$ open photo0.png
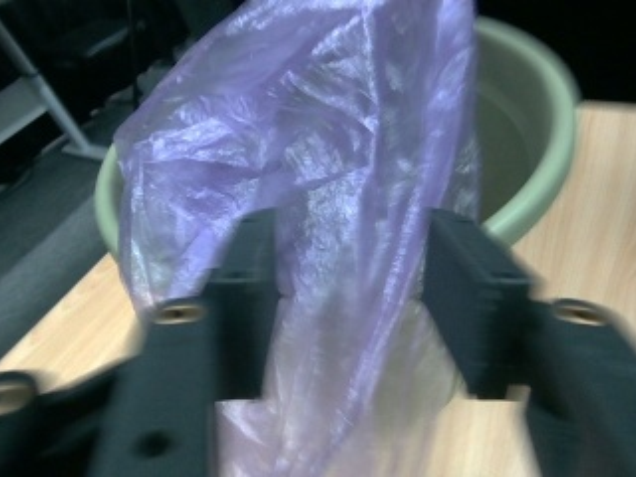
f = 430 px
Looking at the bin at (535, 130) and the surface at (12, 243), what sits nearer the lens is the bin at (535, 130).
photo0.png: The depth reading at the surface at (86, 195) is 1733 millimeters.
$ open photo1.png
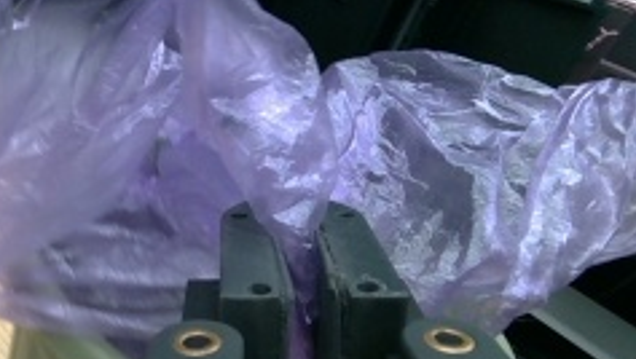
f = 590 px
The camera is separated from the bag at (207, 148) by 112 millimeters.
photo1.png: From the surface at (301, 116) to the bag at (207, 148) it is 19 millimeters.
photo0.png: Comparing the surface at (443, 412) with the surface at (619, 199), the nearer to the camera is the surface at (443, 412).
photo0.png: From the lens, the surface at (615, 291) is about 323 millimeters away.
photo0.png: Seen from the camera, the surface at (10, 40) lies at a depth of 1585 millimeters.
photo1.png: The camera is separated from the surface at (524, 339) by 2147 millimeters.
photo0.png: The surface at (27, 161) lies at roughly 1950 millimeters from the camera.
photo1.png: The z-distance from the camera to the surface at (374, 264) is 84 millimeters.
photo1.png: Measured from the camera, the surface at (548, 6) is 1764 millimeters away.
